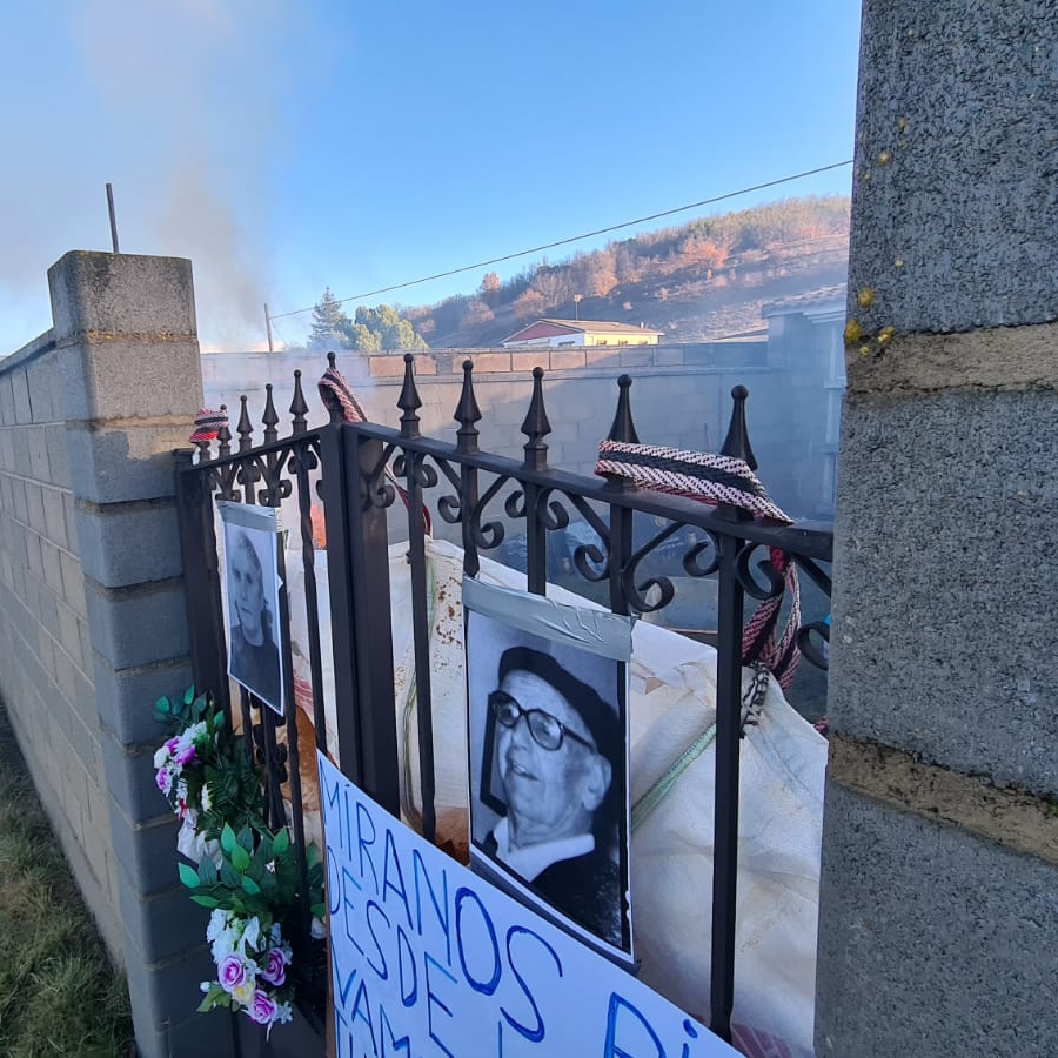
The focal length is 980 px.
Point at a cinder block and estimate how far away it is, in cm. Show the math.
Location: (124, 462)
Edges: (72, 467), (188, 447)
Size in the image = sqrt((188 - 72)^2 + (467 - 447)^2) = 118 px
True size ≈ 25.3 cm
Distance from the camera = focal length * true size / size in the image = 980 * 25.3 / 118 = 210.1 cm
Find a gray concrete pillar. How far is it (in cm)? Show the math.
Location: (138, 597)
Edges: (114, 259), (160, 1049)
Size in the image = sqrt((160 - 114)^2 + (1049 - 259)^2) = 791 px
True size ≈ 173.6 cm
Distance from the camera = focal length * true size / size in the image = 980 * 173.6 / 791 = 215.1 cm
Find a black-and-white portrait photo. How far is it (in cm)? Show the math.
Location: (551, 759)
Edges: (524, 594), (584, 939)
Size in the image = sqrt((584 - 524)^2 + (939 - 594)^2) = 350 px
True size ≈ 43.4 cm
Distance from the camera = focal length * true size / size in the image = 980 * 43.4 / 350 = 121.5 cm
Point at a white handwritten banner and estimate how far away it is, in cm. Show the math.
Location: (467, 957)
Edges: (327, 885), (737, 1055)
Size in the image = sqrt((737 - 327)^2 + (1055 - 885)^2) = 444 px
True size ≈ 62.7 cm
Distance from the camera = focal length * true size / size in the image = 980 * 62.7 / 444 = 138.4 cm
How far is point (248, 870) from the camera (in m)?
1.965
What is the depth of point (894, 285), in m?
0.781
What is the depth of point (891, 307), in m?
0.781
